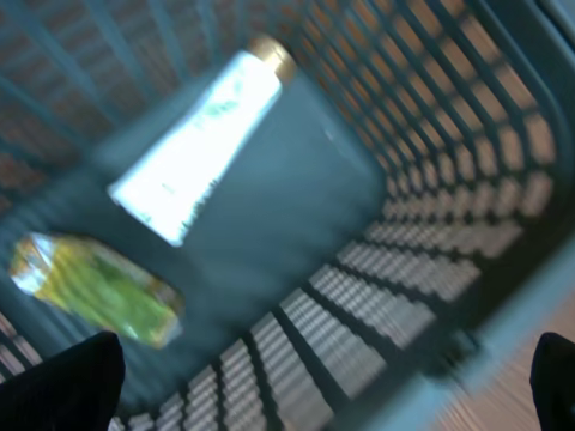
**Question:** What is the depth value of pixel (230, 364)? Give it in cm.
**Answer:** I'd estimate 34.3 centimeters.

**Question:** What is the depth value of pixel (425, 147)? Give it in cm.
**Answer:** I'd estimate 32.2 centimeters.

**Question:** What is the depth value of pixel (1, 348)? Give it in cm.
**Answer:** I'd estimate 32.7 centimeters.

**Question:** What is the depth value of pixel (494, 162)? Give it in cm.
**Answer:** I'd estimate 25.5 centimeters.

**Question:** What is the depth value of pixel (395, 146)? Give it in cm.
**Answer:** I'd estimate 36.0 centimeters.

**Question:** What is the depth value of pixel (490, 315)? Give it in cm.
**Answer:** I'd estimate 16.3 centimeters.

